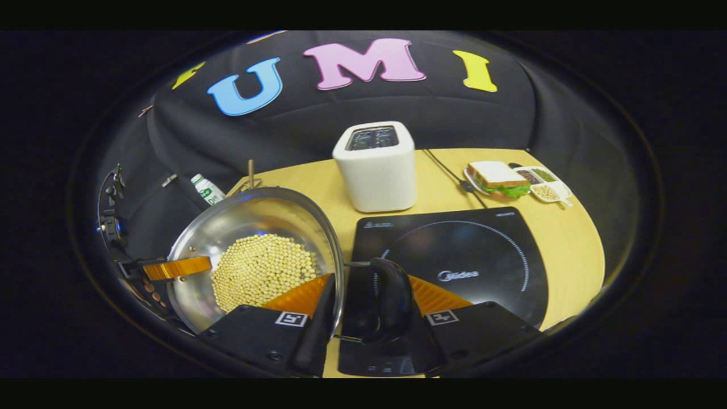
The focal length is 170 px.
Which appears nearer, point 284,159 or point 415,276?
point 415,276

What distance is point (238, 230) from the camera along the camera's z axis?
0.703 ft

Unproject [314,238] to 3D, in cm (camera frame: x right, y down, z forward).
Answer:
(-5.7, 2.6, 19.3)

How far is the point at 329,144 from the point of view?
0.580 meters

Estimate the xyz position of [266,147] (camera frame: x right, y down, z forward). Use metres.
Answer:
(-0.408, -0.332, 0.566)

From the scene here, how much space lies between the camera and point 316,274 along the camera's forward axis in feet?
0.592

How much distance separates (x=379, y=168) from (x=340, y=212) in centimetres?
15.6

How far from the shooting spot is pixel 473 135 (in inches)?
18.87

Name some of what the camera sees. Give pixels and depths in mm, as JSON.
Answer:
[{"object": "black induction cooktop", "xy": [488, 250], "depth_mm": 170}]

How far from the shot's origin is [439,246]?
0.194 meters

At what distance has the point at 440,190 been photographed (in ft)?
1.095

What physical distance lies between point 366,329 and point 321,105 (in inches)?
25.44

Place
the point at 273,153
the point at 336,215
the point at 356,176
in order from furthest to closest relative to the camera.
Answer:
the point at 273,153
the point at 336,215
the point at 356,176

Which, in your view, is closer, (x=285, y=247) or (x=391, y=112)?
(x=285, y=247)

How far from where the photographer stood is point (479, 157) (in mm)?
411

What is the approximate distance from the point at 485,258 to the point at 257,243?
31.3 cm

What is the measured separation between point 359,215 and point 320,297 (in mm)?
247

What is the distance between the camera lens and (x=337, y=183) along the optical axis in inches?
17.46
